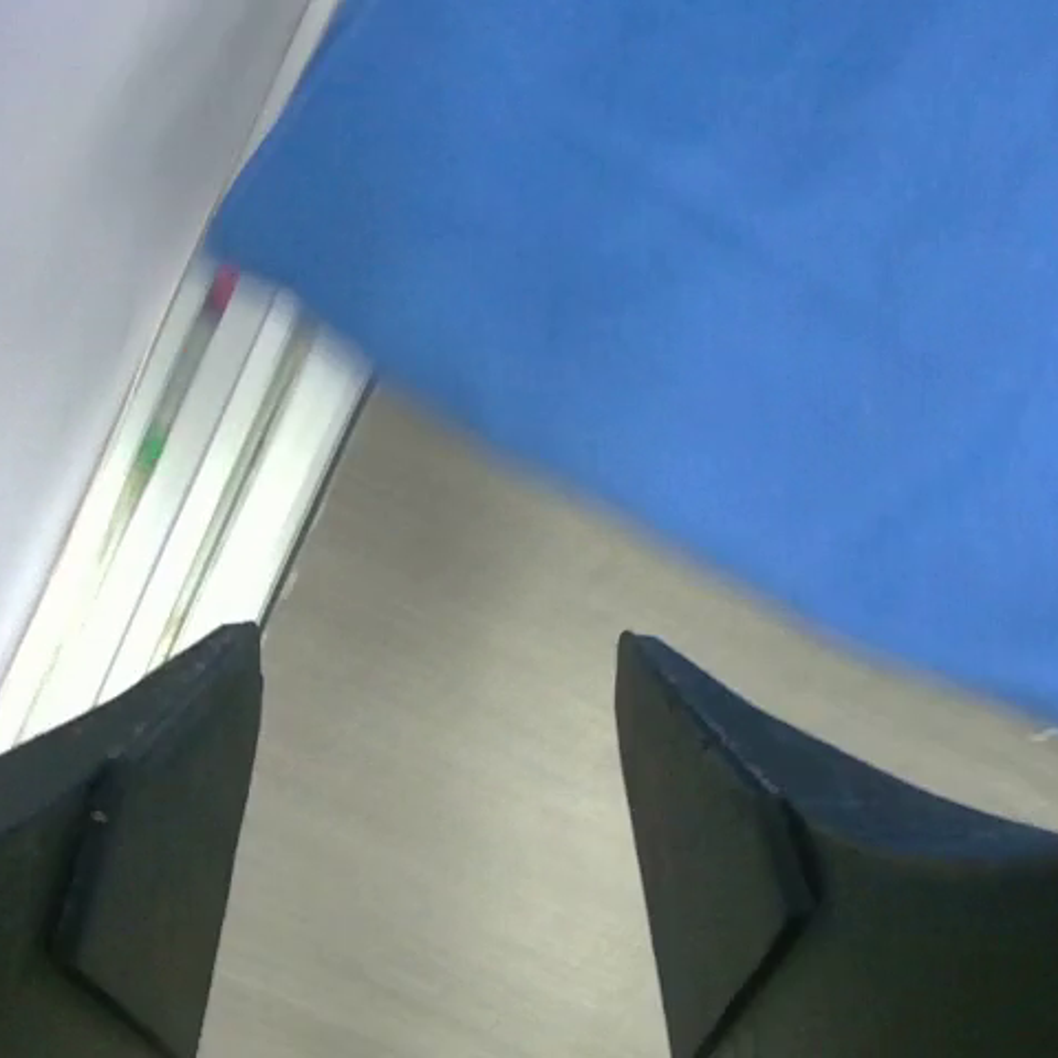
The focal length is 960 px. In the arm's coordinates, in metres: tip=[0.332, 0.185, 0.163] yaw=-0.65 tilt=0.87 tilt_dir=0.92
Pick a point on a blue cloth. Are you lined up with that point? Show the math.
Blue cloth: at (895, 276)
Going straight down, the gripper lands at: (445, 591)
Offset right in the image: about 0.139 m
Offset up in the image: about 0.097 m
Image right, in the arm's axes = (cos(yaw), sin(yaw)) = (cos(-0.65), sin(-0.65)) = (0.796, -0.605)
Image up, in the arm's axes = (-sin(yaw), cos(yaw)) = (0.605, 0.796)
Move = offset right * image right + offset up * image up = 0.139 * (0.796, -0.605) + 0.097 * (0.605, 0.796) = (0.169, -0.007) m
Target = tip + move = (0.332, 0.185) + (0.169, -0.007) = (0.501, 0.178) m
Distance to move = sqrt(0.169^2 + (-0.007)^2) = 0.169 m
Lined up (within 0.02 m)? 0.169 >= 0.02, so no
